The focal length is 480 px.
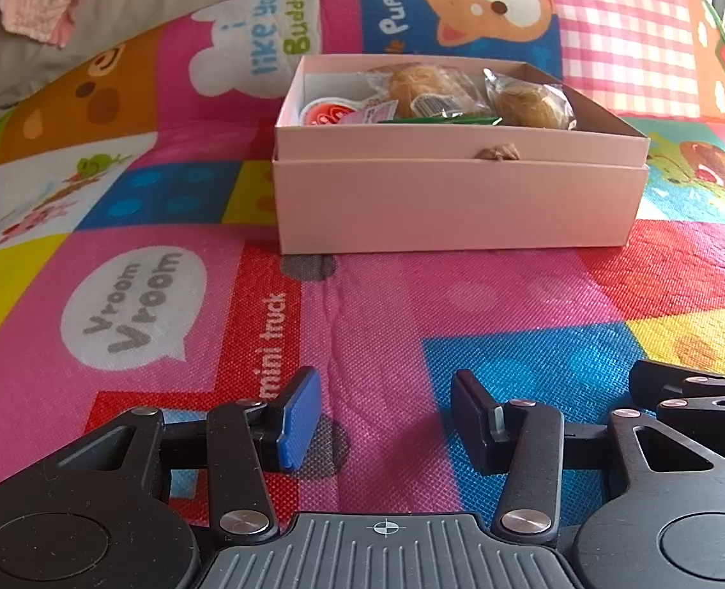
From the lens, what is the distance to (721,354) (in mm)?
182

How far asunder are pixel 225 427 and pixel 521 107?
0.248 metres

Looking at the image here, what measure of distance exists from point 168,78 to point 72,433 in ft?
1.205

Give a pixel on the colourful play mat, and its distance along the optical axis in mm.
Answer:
(128,230), 257 mm

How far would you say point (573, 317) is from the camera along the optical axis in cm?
20.5

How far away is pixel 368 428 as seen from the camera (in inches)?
6.24

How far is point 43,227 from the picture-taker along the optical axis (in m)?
0.273

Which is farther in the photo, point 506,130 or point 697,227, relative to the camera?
point 697,227

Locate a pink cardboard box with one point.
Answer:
(460, 211)

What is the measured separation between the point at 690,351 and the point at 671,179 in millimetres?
237

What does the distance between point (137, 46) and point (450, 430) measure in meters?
0.463

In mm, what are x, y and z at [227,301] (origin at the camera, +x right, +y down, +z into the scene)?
(-61, 3, 210)

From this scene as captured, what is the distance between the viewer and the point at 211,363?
17.9 cm

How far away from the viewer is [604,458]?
8.8 centimetres

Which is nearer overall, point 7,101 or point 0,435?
point 0,435

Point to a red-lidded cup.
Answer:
(329, 115)

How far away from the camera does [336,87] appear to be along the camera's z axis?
1.104 feet

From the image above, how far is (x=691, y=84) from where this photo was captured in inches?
16.59

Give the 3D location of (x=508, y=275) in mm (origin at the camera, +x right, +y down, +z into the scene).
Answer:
(72, -9, 231)

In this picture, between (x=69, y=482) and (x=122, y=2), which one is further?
(x=122, y=2)
